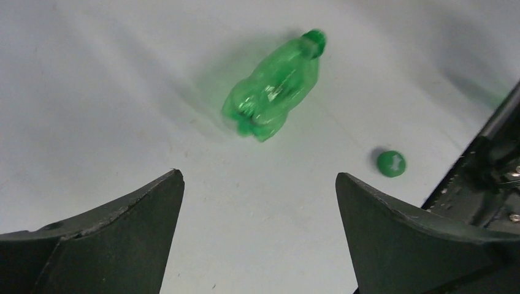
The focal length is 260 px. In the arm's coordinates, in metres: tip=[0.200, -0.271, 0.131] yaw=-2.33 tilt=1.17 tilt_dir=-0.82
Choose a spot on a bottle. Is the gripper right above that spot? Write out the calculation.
Bottle: pixel (264, 96)
Spot straight below the gripper: (242, 198)
Offset right in the picture ≈ 0.014 m
Offset up in the picture ≈ 0.085 m
Picture right, in the arm's axes = (cos(yaw), sin(yaw)) = (cos(-2.33), sin(-2.33)) = (-0.688, -0.725)
Picture up, in the arm's axes = (-sin(yaw), cos(yaw)) = (0.725, -0.688)
Move = offset right * picture right + offset up * picture up = 0.014 * (-0.688, -0.725) + 0.085 * (0.725, -0.688) = (0.052, -0.069) m
New position = tip + move = (0.200, -0.271) + (0.052, -0.069) = (0.252, -0.340) m
Length of the move = sqrt(0.052^2 + (-0.069)^2) = 0.086 m
Lined up (within 0.02 m)? 0.086 >= 0.02, so no
